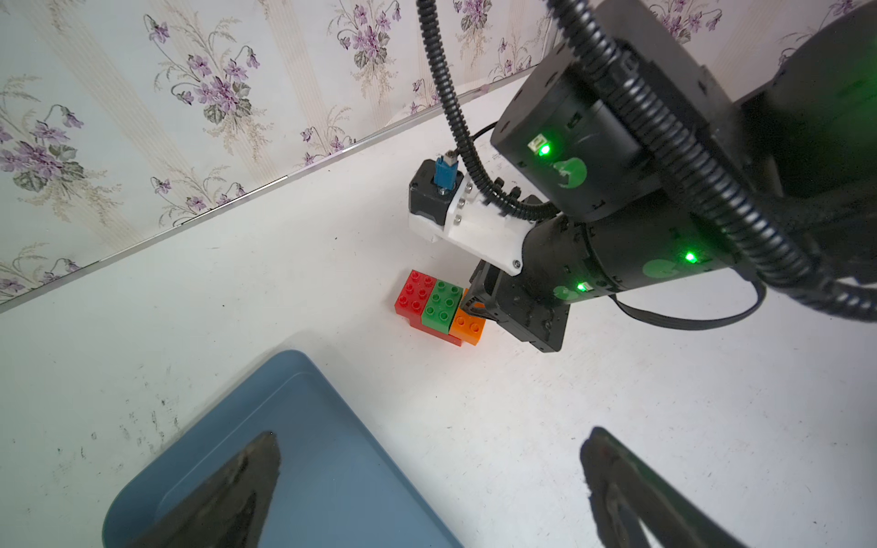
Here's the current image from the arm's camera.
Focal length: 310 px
From the hand's current position, the green brick at pixel [443, 303] is to the right.
The left/right gap between the gripper fingers and the orange brick at pixel [467, 326] measures 3.5 centimetres to the right.
The along-axis distance from the fingertips to the green brick at pixel [443, 303] works out to 22.1 centimetres.
Moving straight along its axis, the tool tip reaches the level of the orange brick at pixel [467, 326] after 19.8 centimetres.
